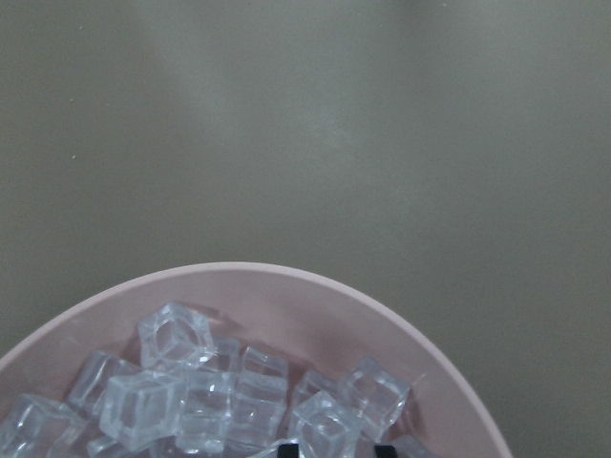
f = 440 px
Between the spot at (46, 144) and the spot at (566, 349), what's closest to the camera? the spot at (566, 349)
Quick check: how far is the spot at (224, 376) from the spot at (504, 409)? roughly 6.4 inches
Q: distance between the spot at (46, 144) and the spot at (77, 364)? roughly 8.0 inches
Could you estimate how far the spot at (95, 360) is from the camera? roughly 7.7 inches
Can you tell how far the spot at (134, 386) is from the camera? roughly 7.1 inches
